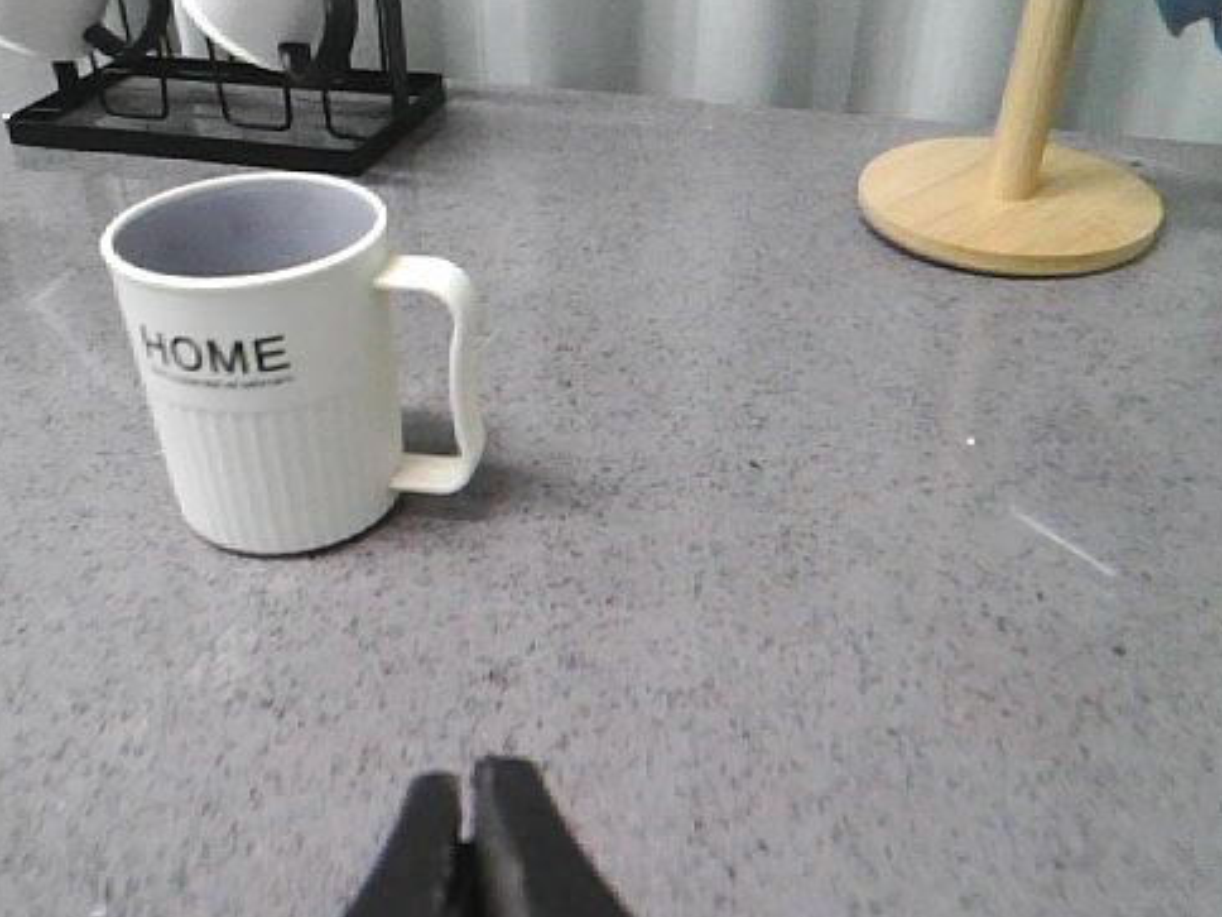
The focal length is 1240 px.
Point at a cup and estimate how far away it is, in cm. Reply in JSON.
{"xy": [253, 281], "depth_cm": 32.9}
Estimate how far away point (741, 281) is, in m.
0.533
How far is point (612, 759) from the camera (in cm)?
31.8
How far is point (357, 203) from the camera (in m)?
0.374
